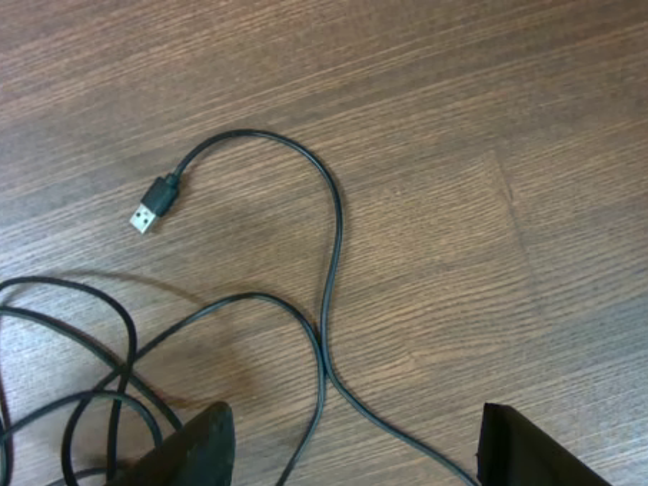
Prompt: What forward distance along the gripper's axis separates the fingertips from the USB plug (millimetres)?
Response: Measured along the approach axis, the fingertips are short of the USB plug by 160mm.

Prompt: Need the left-right offset of the USB plug wrt the fingertips. In millimetres, please.
Response: Centering the tool tip on the USB plug calls for a sideways translation of 107mm left.

